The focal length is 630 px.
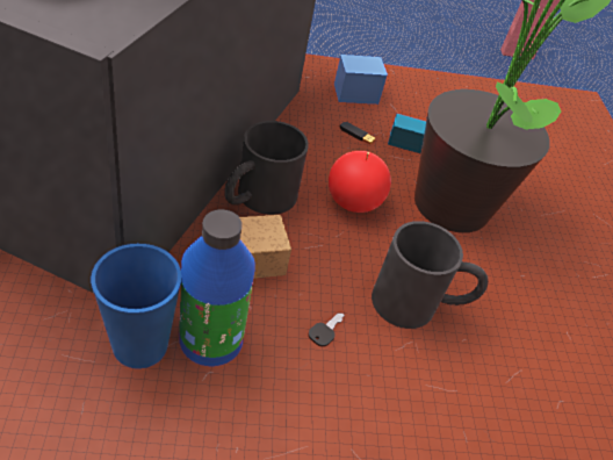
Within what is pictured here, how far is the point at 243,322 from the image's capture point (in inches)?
21.57

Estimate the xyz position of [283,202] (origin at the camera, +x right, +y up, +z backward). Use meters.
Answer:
(-0.026, 0.031, -0.708)

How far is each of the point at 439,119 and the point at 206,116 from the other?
25.4 centimetres

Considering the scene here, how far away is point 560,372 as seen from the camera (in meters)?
0.632

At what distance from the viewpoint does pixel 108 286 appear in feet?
1.733

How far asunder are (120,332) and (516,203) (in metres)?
0.521

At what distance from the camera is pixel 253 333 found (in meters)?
0.602

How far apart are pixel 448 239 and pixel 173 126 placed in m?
0.282

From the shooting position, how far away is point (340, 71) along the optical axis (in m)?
0.883

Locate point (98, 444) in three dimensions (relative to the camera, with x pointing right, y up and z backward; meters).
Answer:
(-0.169, -0.174, -0.505)

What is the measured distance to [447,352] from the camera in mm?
626

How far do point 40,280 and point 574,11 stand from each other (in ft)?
1.859

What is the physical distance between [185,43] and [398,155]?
1.301 feet

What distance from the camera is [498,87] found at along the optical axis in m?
0.557

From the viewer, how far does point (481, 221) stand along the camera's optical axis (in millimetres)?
733

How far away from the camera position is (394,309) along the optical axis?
623 millimetres

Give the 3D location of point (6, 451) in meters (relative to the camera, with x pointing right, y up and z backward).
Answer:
(-0.236, -0.174, -0.489)

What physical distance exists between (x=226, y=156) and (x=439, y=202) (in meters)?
0.246
